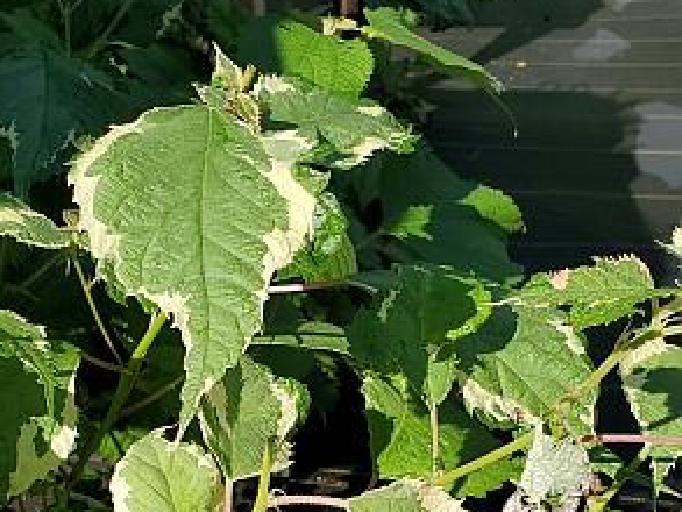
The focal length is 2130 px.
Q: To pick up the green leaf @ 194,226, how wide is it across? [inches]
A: about 3.7 inches
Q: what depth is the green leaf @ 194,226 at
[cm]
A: about 75.1 centimetres
